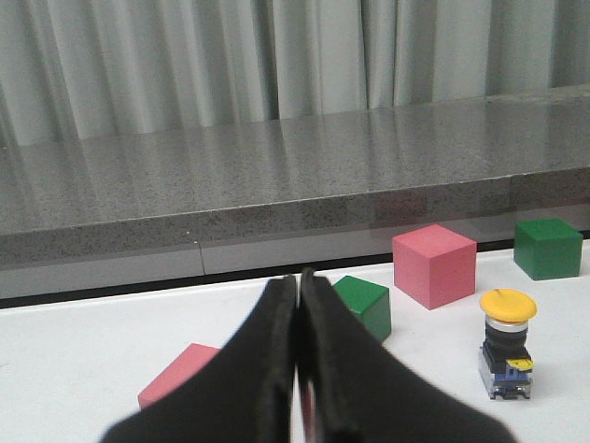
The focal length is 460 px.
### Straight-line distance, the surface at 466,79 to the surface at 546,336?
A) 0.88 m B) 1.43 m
A)

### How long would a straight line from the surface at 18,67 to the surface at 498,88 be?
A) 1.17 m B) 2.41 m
A)

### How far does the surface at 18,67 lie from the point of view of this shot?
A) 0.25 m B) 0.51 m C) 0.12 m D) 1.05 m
D)

